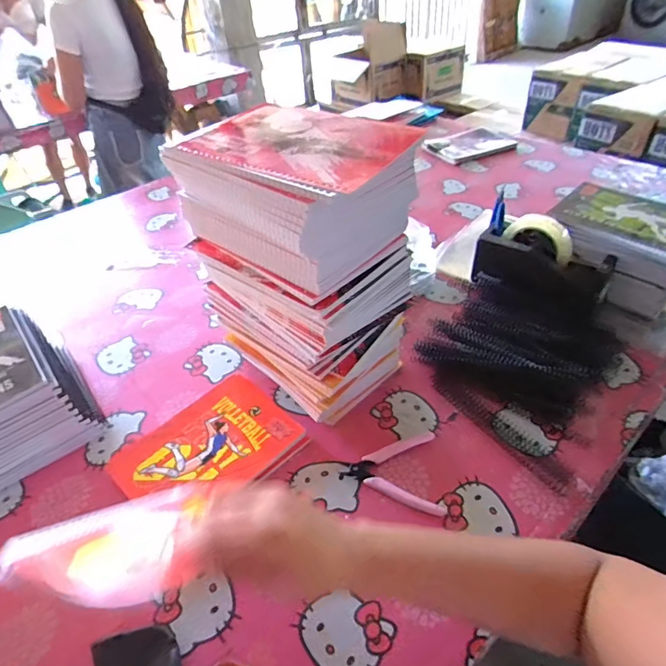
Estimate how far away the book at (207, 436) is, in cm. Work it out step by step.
Opposite edges: (129, 498), (274, 401)
Actual size across the view ~ 21.9 cm
Apparent size = sqrt((274 - 129)**2 + (498 - 401)**2) = 174 px
Focal length ~ 450 px
Distance = focal length * actual size / apparent size = 450 * 21.9 / 174 = 56.6 cm
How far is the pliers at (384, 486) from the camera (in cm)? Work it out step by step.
Opposite edges: (344, 473), (447, 513)
Actual size across the view ~ 13.3 cm
Apparent size = sqrt((447 - 344)**2 + (513 - 473)**2) = 110 px
Distance = focal length * actual size / apparent size = 450 * 13.3 / 110 = 54.4 cm
